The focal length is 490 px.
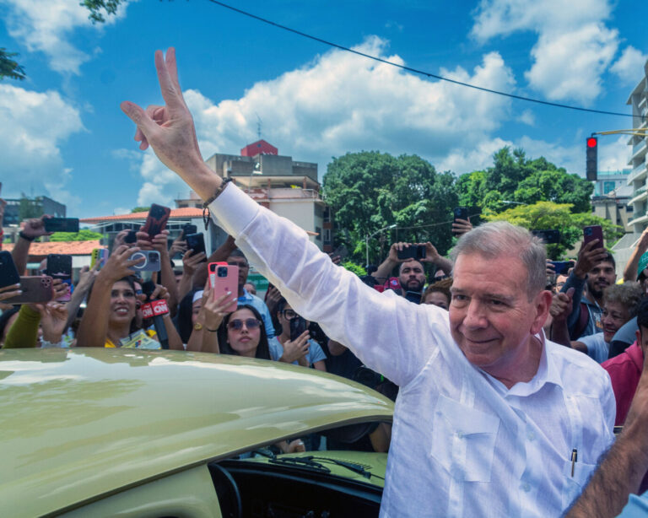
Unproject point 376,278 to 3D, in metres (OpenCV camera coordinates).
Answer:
(0.65, 0.25, 6.12)

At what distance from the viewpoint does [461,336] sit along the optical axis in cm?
152

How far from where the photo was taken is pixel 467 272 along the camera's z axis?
5.01 ft

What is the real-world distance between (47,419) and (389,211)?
4171cm

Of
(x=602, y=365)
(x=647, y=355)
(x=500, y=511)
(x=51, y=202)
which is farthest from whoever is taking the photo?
(x=51, y=202)

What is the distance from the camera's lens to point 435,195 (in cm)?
4203

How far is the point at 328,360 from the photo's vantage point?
4492mm

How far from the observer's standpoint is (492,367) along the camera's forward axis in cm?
154

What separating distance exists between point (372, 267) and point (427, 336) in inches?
262

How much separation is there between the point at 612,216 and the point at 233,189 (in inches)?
2859

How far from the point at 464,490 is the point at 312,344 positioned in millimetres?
3073

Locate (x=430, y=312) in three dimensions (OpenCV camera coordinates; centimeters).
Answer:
(35, 18, 162)

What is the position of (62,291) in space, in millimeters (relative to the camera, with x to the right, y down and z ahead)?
(-1625, 202, 3064)

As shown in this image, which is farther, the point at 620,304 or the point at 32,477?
the point at 620,304

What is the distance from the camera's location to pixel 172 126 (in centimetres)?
160

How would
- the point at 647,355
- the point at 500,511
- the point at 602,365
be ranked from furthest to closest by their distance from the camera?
1. the point at 602,365
2. the point at 647,355
3. the point at 500,511

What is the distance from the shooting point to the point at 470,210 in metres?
4.72

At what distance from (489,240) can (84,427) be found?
121 cm

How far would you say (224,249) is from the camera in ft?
13.2

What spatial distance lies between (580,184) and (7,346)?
47615 mm

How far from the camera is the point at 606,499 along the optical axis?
4.61 feet

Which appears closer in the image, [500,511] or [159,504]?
[159,504]

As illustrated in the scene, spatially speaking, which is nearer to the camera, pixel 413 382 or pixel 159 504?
pixel 159 504
